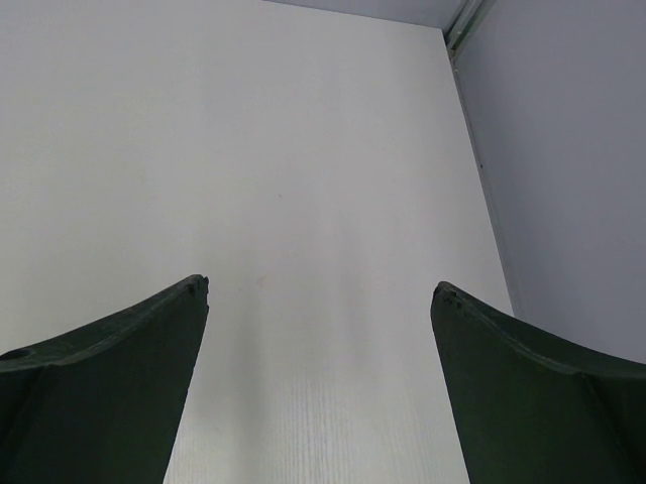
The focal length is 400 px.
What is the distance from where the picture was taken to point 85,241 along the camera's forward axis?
1.110 feet

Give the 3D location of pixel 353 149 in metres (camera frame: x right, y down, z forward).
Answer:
(0.033, -0.103, 0.445)

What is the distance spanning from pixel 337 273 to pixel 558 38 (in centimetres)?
33.6

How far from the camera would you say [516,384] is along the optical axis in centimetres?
8.1

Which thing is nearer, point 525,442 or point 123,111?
point 525,442

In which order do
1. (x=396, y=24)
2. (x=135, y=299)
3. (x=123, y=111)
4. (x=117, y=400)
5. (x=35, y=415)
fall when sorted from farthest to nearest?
(x=396, y=24)
(x=123, y=111)
(x=135, y=299)
(x=117, y=400)
(x=35, y=415)

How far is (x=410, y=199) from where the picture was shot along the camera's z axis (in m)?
0.438

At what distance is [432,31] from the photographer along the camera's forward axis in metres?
0.560

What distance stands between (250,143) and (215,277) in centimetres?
15.0

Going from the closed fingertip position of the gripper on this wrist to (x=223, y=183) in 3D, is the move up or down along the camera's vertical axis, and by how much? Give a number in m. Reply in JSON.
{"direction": "up", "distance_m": 0.076}

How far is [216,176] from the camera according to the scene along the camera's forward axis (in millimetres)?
391

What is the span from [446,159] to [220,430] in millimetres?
375

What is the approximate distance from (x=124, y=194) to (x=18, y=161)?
0.094 metres

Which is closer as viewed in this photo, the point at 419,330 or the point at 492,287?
the point at 419,330

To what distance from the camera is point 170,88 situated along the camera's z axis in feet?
1.369

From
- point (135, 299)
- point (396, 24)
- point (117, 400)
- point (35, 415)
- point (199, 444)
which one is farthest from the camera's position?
point (396, 24)

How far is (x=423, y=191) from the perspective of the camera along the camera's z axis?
0.447 metres

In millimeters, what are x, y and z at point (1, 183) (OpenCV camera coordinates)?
(-280, -51, 339)

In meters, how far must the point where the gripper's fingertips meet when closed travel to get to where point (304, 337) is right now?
0.215

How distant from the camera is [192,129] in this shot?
15.93 inches

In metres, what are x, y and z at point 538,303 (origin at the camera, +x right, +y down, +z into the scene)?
(0.232, 0.067, 0.426)

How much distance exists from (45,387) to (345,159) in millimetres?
394

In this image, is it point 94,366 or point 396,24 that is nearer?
point 94,366

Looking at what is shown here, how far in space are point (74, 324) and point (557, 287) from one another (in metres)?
0.455

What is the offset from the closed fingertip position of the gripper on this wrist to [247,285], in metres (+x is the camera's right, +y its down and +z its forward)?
(-0.067, 0.022, 0.209)

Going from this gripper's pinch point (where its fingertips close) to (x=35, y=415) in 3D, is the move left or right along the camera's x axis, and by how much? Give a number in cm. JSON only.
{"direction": "left", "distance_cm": 4.5}

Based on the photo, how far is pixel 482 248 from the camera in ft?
1.433
